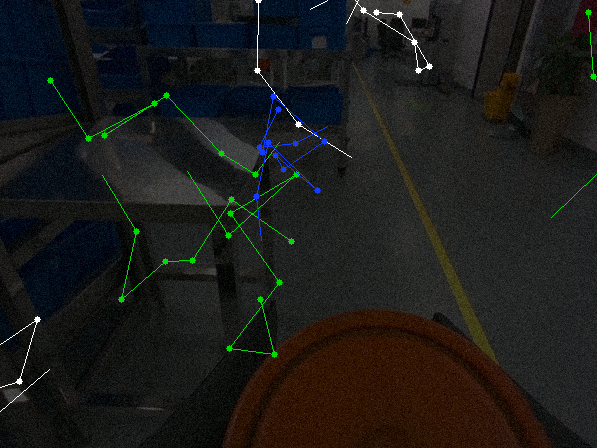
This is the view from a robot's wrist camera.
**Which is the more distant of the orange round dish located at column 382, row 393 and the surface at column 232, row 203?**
surface at column 232, row 203

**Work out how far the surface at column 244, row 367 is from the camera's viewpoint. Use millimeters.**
66

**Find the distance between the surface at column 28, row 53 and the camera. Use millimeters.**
966

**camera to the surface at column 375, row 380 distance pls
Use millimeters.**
64

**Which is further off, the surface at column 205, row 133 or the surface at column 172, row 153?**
surface at column 205, row 133

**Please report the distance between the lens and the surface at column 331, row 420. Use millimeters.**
63

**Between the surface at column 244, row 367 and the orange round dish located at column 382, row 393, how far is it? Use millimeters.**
24

